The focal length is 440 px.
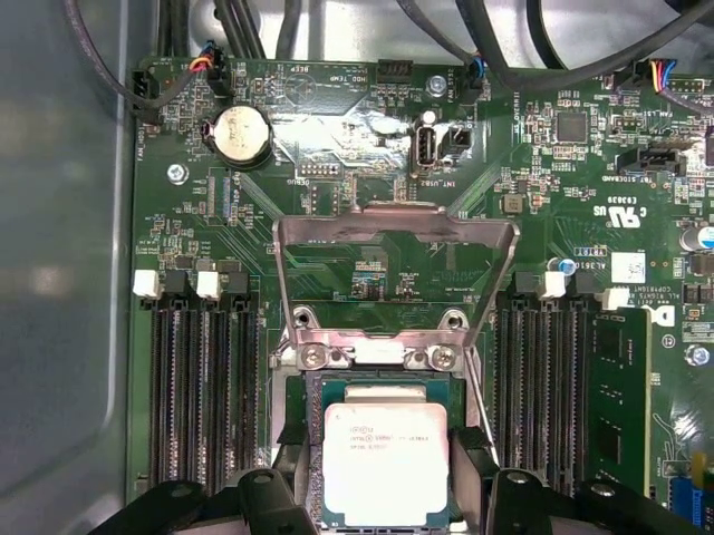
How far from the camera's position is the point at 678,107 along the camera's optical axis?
16.8 centimetres

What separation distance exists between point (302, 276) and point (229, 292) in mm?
29

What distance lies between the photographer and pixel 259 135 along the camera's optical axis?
15.8 cm

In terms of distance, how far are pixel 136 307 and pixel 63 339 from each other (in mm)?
33

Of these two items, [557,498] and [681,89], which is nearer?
[557,498]

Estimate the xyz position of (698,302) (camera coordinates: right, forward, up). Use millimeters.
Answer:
(130, 166, -11)

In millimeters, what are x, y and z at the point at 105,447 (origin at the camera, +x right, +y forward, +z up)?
(-86, 149, -60)

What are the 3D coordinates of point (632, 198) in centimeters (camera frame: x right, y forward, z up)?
(10.5, 16.7, 2.8)

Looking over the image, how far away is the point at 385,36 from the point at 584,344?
143mm

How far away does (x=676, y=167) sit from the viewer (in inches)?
6.54

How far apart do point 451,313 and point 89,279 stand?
0.124 m

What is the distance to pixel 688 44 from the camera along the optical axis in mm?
182

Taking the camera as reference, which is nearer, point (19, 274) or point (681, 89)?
point (19, 274)

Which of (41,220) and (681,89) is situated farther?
(681,89)

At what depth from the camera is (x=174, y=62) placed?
0.163 m

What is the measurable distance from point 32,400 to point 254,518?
74mm

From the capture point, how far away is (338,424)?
5.94 inches

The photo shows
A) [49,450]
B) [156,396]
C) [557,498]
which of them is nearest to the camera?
[557,498]

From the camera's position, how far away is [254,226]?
0.163 metres

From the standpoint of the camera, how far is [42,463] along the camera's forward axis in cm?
12.0

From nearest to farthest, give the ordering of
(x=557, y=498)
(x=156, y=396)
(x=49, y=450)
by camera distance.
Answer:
(x=557, y=498) < (x=49, y=450) < (x=156, y=396)

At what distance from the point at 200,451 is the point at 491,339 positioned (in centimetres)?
11.4

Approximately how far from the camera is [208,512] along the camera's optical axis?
0.308ft
